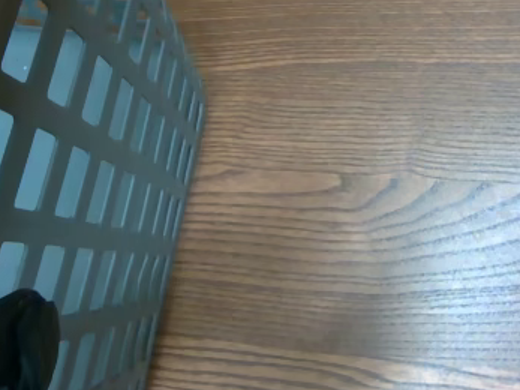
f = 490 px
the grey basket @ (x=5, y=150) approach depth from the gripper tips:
5 cm
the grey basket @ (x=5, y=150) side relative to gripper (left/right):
left
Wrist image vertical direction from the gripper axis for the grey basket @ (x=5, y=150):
up
